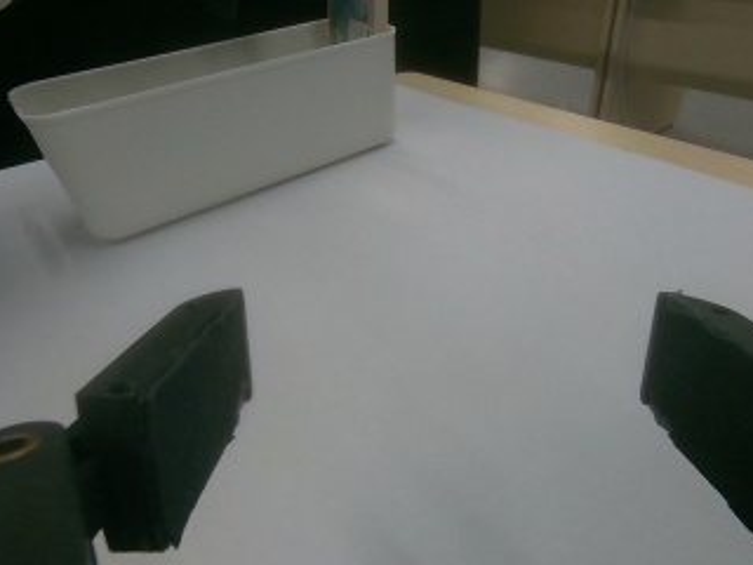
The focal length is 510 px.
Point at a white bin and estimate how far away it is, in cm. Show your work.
Position in the image: (172, 130)
Endpoints: (53, 165), (391, 92)
Apparent size = √((391 - 53)² + (165 - 92)²) = 346 px
True size ≈ 25.4 cm
Distance from the camera = focal length × true size / apparent size = 510 × 25.4 / 346 = 37.4 cm
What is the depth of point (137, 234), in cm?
36.9
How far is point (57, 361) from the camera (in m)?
0.27
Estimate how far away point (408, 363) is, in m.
0.25
